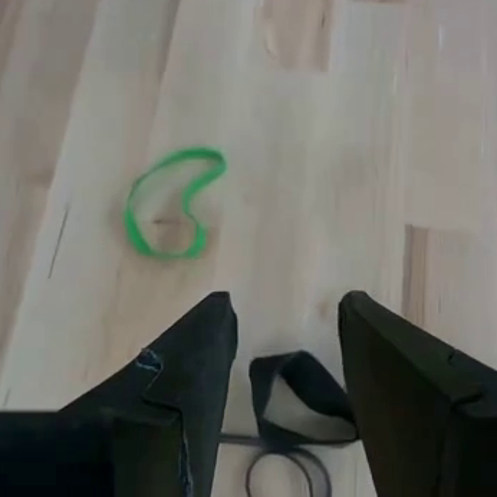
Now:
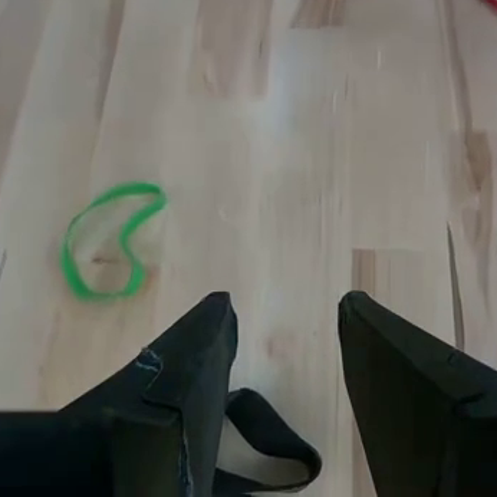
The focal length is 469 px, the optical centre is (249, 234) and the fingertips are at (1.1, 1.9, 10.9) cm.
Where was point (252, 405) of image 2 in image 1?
[305, 366]
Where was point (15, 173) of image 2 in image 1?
[77, 129]
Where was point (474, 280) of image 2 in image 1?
out of view
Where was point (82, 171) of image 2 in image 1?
[144, 133]
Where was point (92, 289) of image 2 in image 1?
[154, 249]
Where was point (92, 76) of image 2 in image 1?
[154, 37]
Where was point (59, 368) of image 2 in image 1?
[122, 320]
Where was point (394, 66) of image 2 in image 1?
[455, 45]
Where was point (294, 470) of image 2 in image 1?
[342, 427]
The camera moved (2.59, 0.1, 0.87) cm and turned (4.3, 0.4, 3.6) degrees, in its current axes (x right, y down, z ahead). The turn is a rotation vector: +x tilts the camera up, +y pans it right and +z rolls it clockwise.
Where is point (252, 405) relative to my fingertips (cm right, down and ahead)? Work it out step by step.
In image 1: (305, 366)
Lens distortion: small
With the camera's turn undone = (305, 366) rotated by (-4.3, -0.4, -3.6) degrees = (312, 401)
Disparity in x = 312 - 252 = 60 px
Pixels from centre = 312 - 249 = 63 px
Depth = (focal length * move right - pixels from centre * move ahead) / disparity = (469 * 2.59 - 63 * 0.87) / 60 = (1214.71 - 54.81) / 60 = 1159.9 / 60 = 19.3 cm
Right of the camera = (x - centre x) * depth / focal length = (252 - 249) * 19.3 / 469 = 0.1 cm
Down from the camera = (y - centre y) * depth / focal length = (405 - 234) * 19.3 / 469 = 7.0 cm
Offset = (right, down, depth) - fingertips = (0.1, 7.0, 19.3) - (1.1, 1.9, 10.9) = (-1.0, 5.1, 8.4) cm
Would closing now pinch that exact spot? no
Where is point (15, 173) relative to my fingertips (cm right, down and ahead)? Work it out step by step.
In image 1: (77, 129)
Lens distortion: small
With the camera's turn undone = (77, 129) rotated by (-4.3, -0.4, -3.6) degrees = (70, 176)
Disparity in x = 70 - 15 = 55 px
Pixels from centre = 70 - 249 = -179 px
Depth = (focal length * move right - pixels from centre * move ahead) / disparity = (469 * 2.59 - (-179) * 0.87) / 55 = (1214.71 - (-155.73)) / 55 = 1370.44 / 55 = 24.9 cm
Right of the camera = (x - centre x) * depth / focal length = (15 - 249) * 24.9 / 469 = -12.4 cm
Down from the camera = (y - centre y) * depth / focal length = (173 - 234) * 24.9 / 469 = -3.2 cm
Offset = (right, down, depth) - fingertips = (-12.4, -3.2, 24.9) - (1.1, 1.9, 10.9) = (-13.5, -5.1, 14.0) cm
Would closing now pinch that exact spot? no
